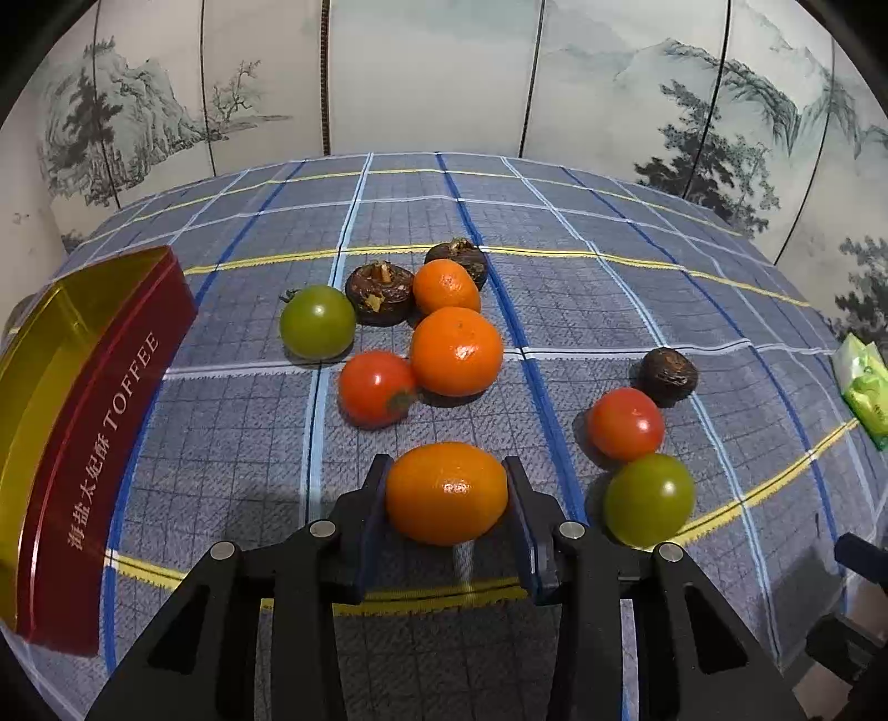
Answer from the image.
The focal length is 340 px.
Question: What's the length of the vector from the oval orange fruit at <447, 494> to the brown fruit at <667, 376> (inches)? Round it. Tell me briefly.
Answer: 5 inches or so.

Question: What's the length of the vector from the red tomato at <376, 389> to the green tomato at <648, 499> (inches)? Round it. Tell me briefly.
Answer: 4 inches or so.

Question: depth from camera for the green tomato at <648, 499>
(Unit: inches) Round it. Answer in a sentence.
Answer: The depth is 4 inches.

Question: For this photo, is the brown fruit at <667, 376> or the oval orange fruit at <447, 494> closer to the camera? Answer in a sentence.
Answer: That would be the oval orange fruit.

